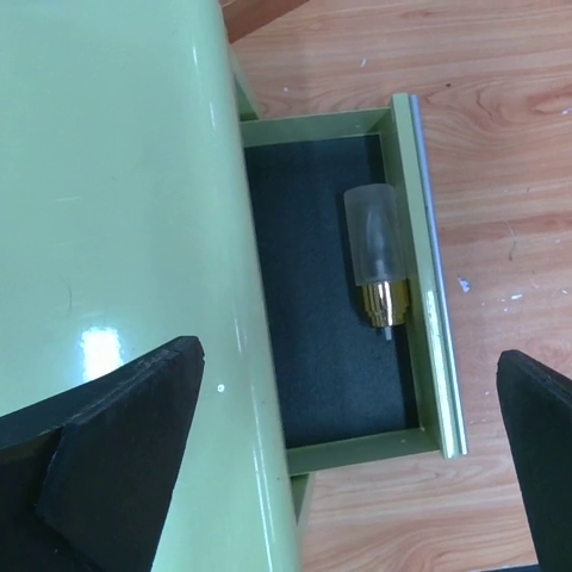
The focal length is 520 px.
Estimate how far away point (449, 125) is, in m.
0.40
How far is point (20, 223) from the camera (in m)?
0.21
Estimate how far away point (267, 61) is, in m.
0.40
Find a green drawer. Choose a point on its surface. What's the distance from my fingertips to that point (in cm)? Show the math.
Where the fingertips would meet: at (348, 355), depth ≈ 14.9 cm
Green drawer: at (315, 154), depth ≈ 39.1 cm
Ahead = object depth − fingertip depth = 39.1 − 14.9 = 24.2 cm
Right of the fingertips ≈ -2.7 cm
Down from the fingertips ≈ -12.3 cm
Straight-line distance = √(ahead² + right² + down²) = √(24.2² + (-2.7)² + (-12.3)²) = 27.3 cm
